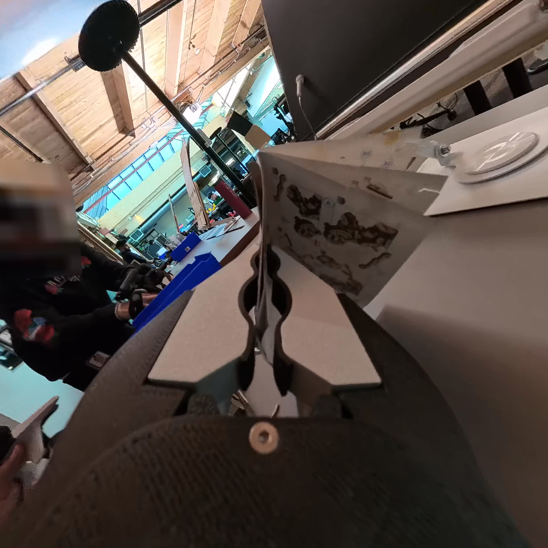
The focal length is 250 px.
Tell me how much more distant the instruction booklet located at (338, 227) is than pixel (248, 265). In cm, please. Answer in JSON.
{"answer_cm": 2.4}
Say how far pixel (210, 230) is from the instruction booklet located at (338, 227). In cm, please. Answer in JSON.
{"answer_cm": 215.8}
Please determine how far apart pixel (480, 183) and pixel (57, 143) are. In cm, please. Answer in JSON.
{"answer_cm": 603.5}
